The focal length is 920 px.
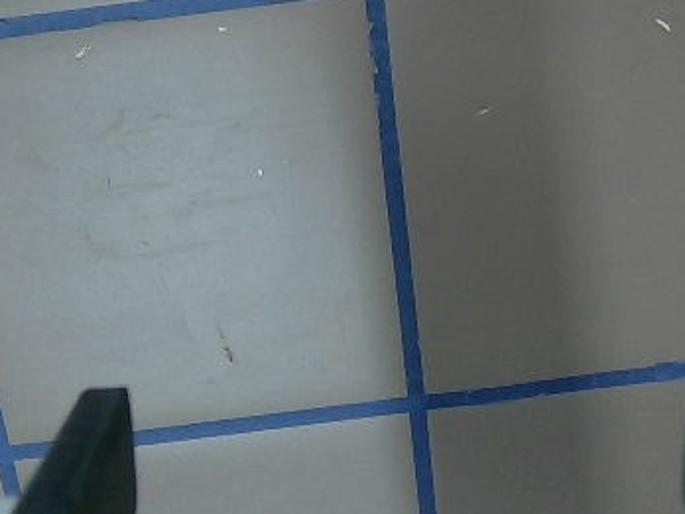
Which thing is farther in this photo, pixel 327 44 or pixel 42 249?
pixel 42 249

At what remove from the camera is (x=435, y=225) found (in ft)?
1.639

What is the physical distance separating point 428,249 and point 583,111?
0.363 ft

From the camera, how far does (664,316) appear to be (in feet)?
1.708

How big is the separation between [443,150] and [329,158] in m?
0.061

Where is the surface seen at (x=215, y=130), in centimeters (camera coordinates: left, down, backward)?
(6.7, -6.6, -47.9)

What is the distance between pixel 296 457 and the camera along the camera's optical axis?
54.4 cm

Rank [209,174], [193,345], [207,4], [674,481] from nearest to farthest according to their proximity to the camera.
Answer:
[207,4] → [209,174] → [193,345] → [674,481]

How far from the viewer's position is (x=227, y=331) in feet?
1.696

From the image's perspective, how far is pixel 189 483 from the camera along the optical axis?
1.797ft

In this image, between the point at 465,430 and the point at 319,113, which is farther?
the point at 465,430

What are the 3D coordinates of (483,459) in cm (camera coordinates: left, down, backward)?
(-8.2, 11.7, -54.8)

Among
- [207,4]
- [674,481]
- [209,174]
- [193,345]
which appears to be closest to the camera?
[207,4]

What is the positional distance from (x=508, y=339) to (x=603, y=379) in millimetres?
61

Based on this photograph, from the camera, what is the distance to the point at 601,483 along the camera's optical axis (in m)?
0.556

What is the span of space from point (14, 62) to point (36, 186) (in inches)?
2.60

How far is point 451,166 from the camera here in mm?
488

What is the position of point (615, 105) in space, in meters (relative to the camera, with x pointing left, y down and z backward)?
(-0.143, -0.080, -0.480)

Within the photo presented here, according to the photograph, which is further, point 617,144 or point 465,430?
point 465,430

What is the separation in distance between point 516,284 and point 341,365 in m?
0.108

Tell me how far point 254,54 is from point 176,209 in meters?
0.094

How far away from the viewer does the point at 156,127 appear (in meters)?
0.477

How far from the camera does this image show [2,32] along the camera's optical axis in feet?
1.505
